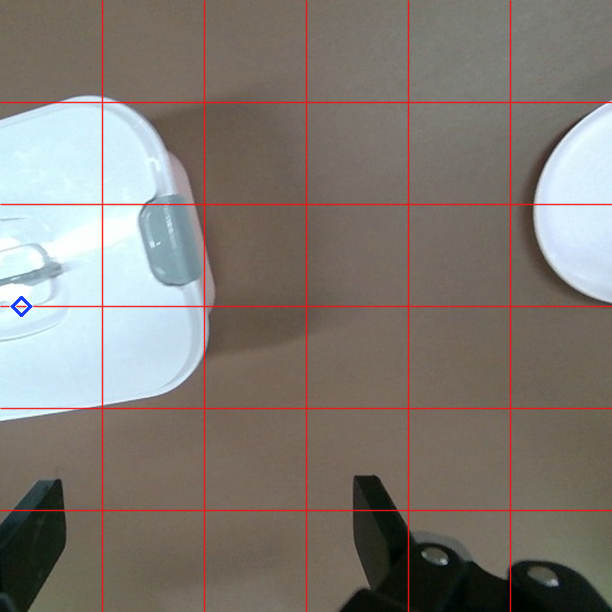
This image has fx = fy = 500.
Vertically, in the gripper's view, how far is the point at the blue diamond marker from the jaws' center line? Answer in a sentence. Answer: Go 3.2 centimetres up.
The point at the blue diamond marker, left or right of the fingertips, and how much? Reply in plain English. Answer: Roughly 17.0 centimetres to the left for the point at the blue diamond marker.
